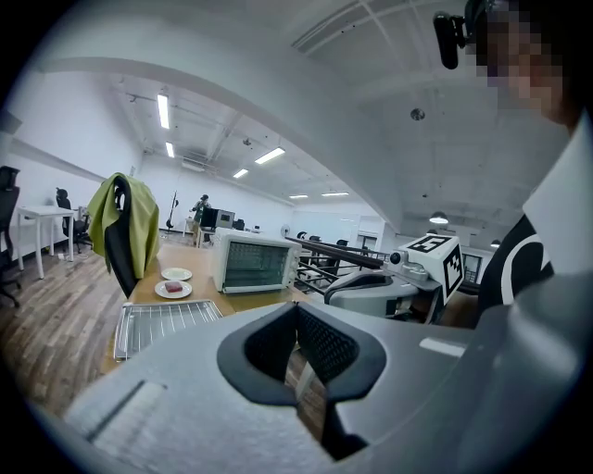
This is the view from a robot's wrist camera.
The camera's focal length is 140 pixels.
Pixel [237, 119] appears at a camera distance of 100 in.
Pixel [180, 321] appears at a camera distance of 12 in.
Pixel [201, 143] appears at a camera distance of 133 in.
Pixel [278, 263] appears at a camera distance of 30 in.
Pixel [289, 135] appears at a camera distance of 55 in.
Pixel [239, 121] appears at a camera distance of 103 in.
